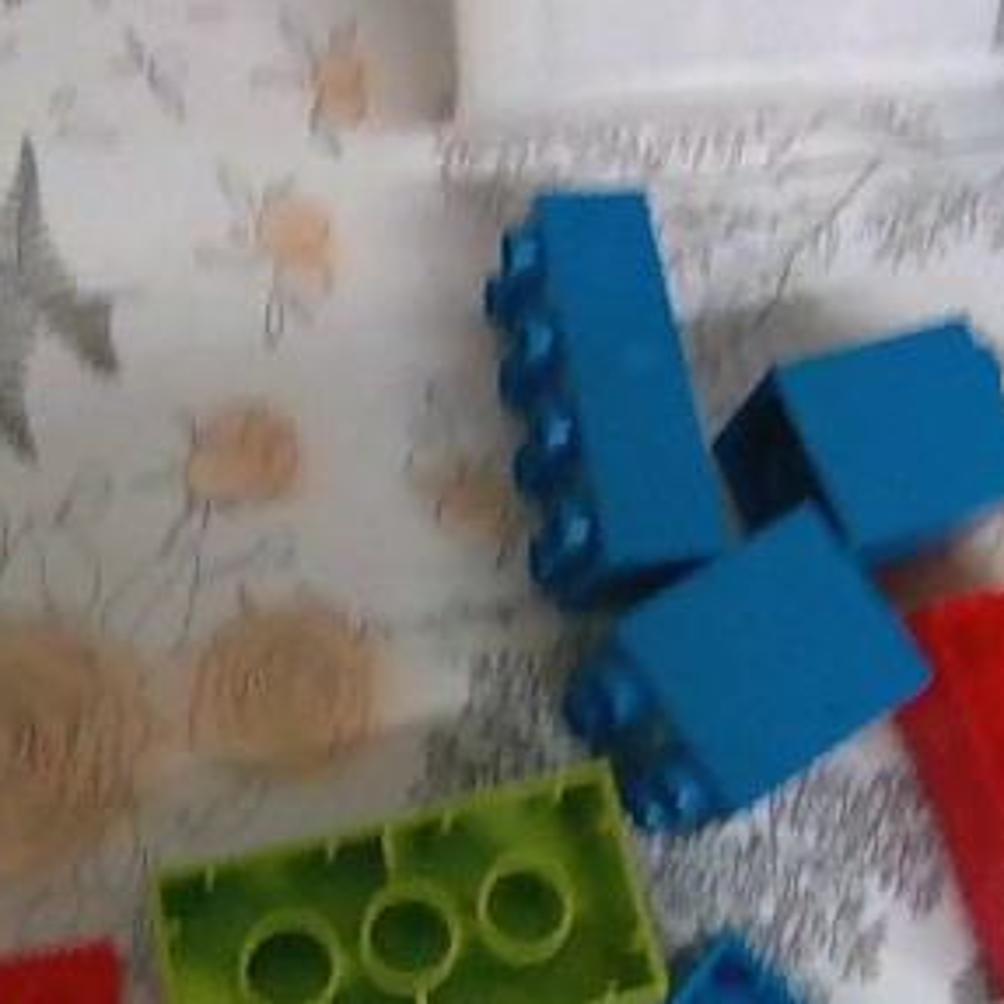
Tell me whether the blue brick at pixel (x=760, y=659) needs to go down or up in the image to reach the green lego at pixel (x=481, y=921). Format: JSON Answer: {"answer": "down"}
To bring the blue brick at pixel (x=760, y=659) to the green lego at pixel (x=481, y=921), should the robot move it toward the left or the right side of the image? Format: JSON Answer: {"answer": "left"}
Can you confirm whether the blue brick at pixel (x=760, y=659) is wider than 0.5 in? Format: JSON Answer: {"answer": true}
